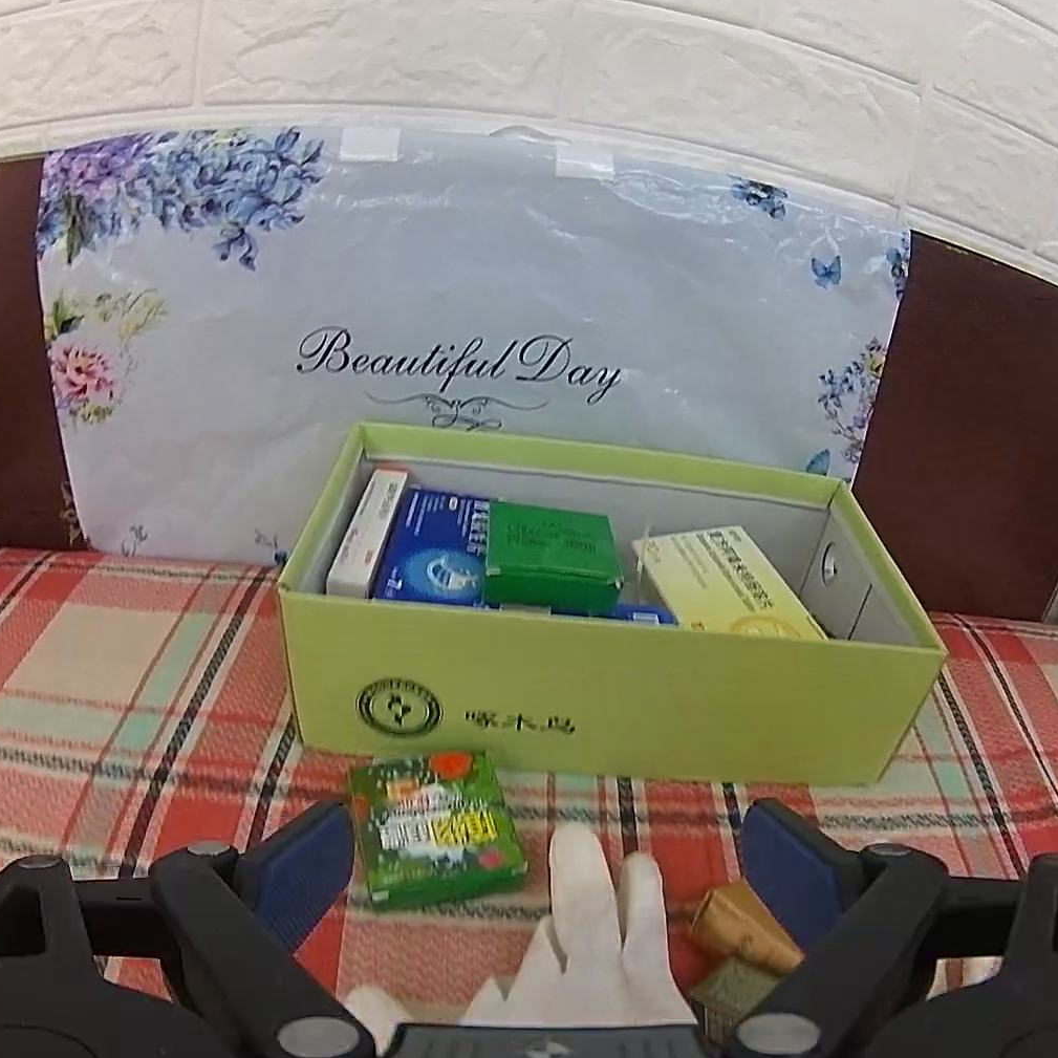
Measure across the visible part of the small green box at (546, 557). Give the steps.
Real size ~ 5.9 cm
Edges: (485, 552), (620, 565)
Size in pixels = sqrt((620 - 485)**2 + (565 - 552)**2) = 136 px
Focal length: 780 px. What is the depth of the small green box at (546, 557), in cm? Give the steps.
Depth = focal length * real size / size in pixels = 780 * 5.9 / 136 = 33.8 cm
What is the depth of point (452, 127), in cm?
33.7
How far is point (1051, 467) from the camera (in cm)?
44.1
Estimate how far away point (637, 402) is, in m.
0.411
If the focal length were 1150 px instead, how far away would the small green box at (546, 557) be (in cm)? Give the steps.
Depth = focal length * real size / size in pixels = 1150 * 5.9 / 136 = 49.9 cm
